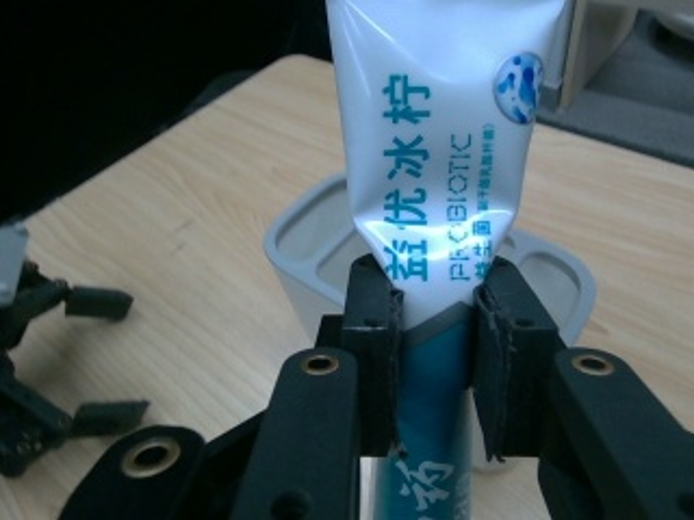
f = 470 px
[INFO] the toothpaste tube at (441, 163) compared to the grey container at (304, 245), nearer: The toothpaste tube
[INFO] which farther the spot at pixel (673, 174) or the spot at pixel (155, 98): The spot at pixel (155, 98)
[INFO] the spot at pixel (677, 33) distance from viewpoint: 144.2 cm
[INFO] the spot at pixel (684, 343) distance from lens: 27.3 cm
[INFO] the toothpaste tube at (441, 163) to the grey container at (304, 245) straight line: 16.8 cm
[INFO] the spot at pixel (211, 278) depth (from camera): 38.2 cm
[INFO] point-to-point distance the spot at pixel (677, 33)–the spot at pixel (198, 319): 179.2 cm
